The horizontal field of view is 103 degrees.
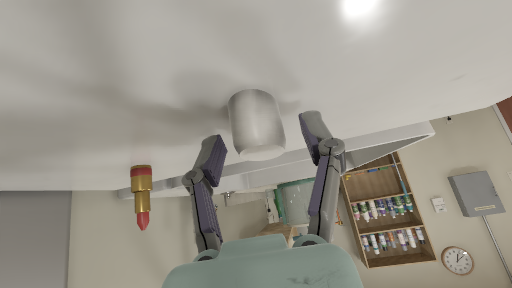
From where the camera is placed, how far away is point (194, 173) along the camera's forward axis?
109 mm

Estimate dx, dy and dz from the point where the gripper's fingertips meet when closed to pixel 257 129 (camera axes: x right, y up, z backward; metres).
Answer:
(-0.002, 0.007, 0.024)

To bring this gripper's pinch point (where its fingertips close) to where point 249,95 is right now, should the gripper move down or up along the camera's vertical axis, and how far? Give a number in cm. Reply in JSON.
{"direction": "up", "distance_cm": 2.6}

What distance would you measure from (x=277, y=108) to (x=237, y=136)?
0.034 m

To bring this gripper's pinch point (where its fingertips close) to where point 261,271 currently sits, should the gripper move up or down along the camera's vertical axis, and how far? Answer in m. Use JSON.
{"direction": "down", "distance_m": 0.032}

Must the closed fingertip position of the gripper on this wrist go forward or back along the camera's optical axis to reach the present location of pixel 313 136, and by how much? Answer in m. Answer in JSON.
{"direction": "back", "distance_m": 0.023}

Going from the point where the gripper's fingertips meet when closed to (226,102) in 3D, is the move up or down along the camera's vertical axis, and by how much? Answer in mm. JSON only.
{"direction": "up", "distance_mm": 25}

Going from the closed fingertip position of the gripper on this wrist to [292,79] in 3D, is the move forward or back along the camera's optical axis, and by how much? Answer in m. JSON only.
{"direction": "back", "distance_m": 0.019}

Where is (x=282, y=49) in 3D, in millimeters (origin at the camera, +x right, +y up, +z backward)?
(11, 40, -86)

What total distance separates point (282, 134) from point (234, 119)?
0.030 m

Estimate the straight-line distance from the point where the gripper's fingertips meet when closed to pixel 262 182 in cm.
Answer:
79.9

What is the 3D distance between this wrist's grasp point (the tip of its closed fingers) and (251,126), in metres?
0.026

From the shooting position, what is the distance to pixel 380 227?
8.321 ft

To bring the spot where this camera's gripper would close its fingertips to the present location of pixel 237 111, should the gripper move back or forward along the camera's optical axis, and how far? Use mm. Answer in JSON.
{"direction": "back", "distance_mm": 18}

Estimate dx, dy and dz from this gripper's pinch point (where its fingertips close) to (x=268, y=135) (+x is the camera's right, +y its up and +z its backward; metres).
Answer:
(0.003, 0.004, 0.021)

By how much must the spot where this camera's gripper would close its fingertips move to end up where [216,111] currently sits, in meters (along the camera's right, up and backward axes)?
(-0.028, 0.021, -0.001)

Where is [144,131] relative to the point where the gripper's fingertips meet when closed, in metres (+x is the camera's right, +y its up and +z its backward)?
(-0.080, 0.008, -0.011)

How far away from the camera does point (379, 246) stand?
2.521 m

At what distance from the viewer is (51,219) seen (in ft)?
0.879

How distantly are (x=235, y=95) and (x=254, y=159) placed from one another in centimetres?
5.0
